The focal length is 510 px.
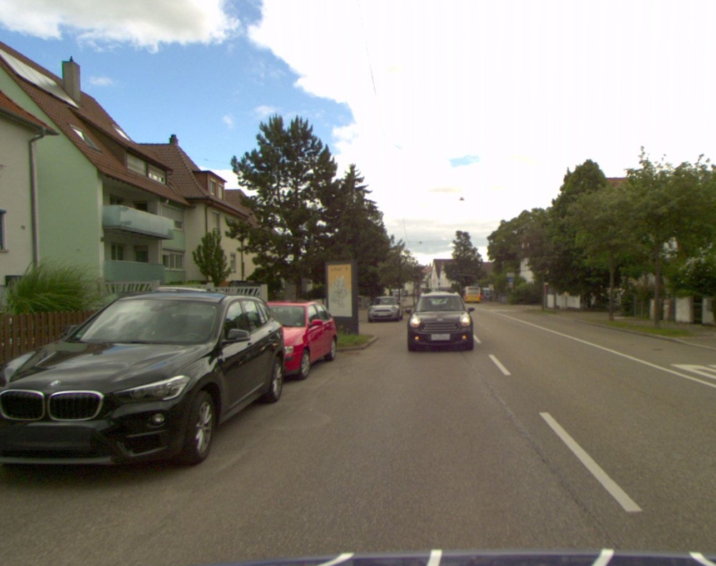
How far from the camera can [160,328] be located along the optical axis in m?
5.97

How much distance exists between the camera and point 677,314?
2142 centimetres

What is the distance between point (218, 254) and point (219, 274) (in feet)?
4.86

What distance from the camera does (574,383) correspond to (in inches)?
350

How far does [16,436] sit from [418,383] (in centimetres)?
615

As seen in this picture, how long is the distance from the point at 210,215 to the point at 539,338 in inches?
1081

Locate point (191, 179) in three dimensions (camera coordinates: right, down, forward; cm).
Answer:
(-1152, -738, 3906)

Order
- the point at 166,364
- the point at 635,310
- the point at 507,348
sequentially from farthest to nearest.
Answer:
the point at 635,310 → the point at 507,348 → the point at 166,364

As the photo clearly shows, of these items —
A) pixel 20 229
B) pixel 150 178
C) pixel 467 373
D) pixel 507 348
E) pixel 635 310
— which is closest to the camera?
pixel 467 373

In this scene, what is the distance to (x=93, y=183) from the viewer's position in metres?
27.0

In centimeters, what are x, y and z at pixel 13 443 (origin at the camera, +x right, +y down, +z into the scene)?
(-259, 125, 435)

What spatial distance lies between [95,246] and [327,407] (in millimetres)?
23010

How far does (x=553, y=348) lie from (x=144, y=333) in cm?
1118

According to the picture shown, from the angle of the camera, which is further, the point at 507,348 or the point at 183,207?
the point at 183,207

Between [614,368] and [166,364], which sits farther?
[614,368]

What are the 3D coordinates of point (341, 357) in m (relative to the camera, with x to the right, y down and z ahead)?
(-0.32, 1.96, 13.27)

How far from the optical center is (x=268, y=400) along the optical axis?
7.35m

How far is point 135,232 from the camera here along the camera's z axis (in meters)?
28.6

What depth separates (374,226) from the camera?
61394mm

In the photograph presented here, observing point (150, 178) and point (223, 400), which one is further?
point (150, 178)

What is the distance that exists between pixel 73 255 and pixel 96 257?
3.50 ft

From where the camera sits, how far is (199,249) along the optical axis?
36.0 metres

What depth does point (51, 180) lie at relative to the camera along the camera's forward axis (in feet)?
89.1
